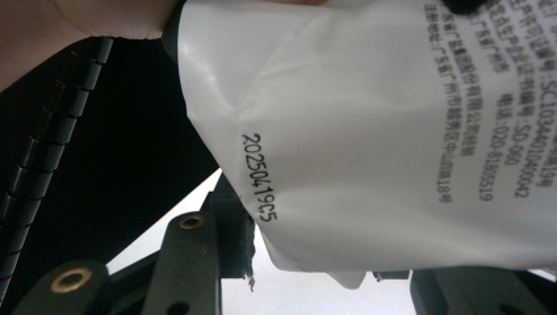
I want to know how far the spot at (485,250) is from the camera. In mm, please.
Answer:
59
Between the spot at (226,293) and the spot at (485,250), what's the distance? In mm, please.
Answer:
248
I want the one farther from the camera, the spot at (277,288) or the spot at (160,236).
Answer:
spot at (160,236)
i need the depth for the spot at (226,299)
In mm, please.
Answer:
258
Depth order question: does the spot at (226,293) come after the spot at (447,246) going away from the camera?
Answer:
yes
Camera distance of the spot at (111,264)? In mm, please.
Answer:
366
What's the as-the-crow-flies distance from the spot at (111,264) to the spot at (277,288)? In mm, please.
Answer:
246
